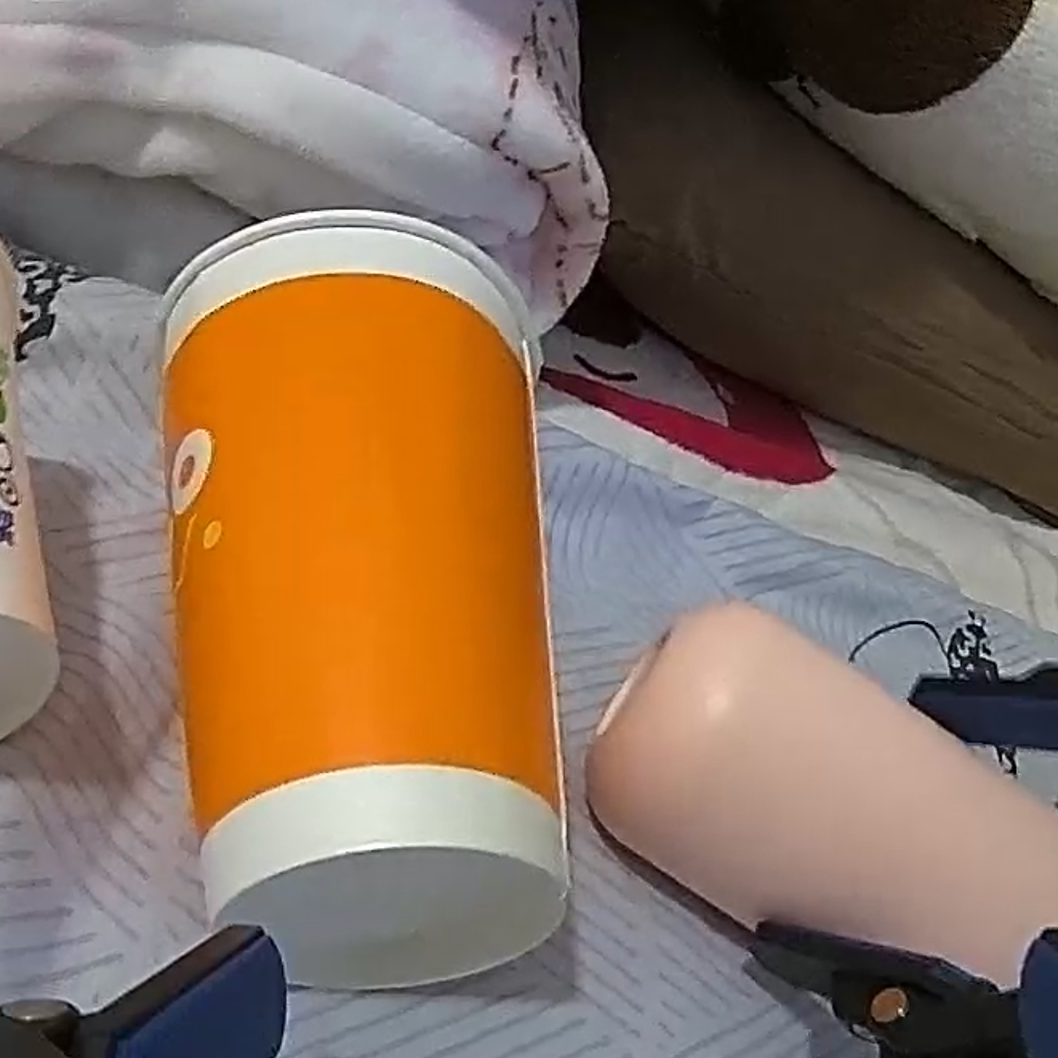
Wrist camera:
Question: Which side of the taller orange cup seen at 360,602, right or left in the camera view, faces away from the pink cup seen at 829,778?
Answer: left

Question: Reading the photo right to left like a line of Arabic text, do you come to the taller orange cup seen at 360,602 before or after the photo's centre?
Answer: after

Question: Would the pink cup seen at 829,778 have to move leftward in the picture to reach its centre?
Answer: yes

